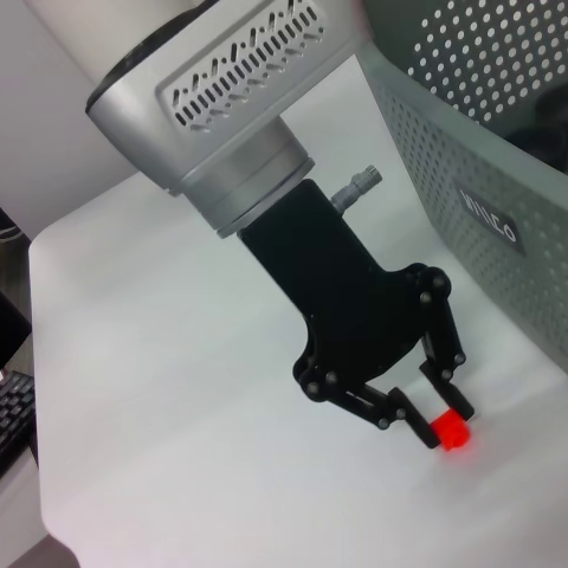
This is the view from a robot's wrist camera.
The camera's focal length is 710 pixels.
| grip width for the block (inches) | 0.6 |
